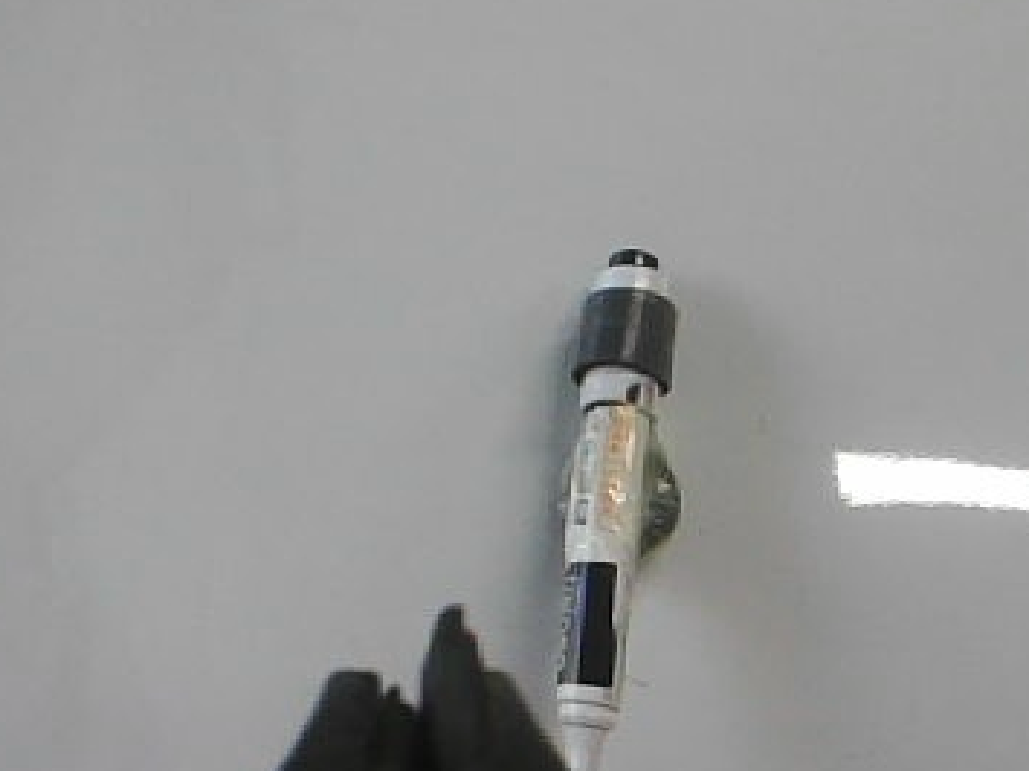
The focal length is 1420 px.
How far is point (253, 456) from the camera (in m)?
0.366
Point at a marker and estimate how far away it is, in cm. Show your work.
Pixel: (607, 514)
Endpoints: (566, 516), (653, 523)
Size in the image = sqrt((653 - 566)**2 + (523 - 516)**2) = 87 px
Actual size ~ 2.2 cm
Depth = focal length * actual size / size in the image = 1420 * 2.2 / 87 = 35.9 cm
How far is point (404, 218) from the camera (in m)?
0.369
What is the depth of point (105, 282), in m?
0.374
